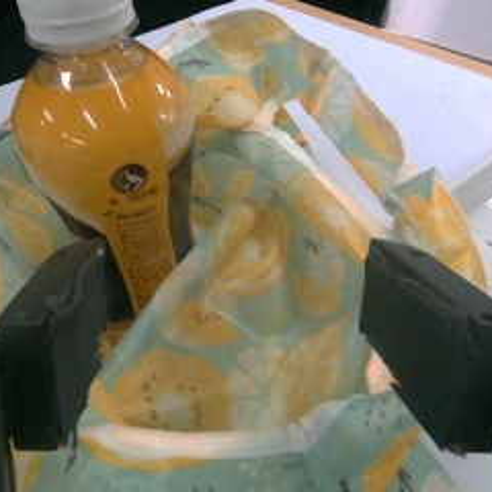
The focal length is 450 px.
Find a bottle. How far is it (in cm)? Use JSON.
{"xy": [101, 109], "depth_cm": 12.7}
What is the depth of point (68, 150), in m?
0.129
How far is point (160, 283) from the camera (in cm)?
17.7
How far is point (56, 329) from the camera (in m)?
0.068
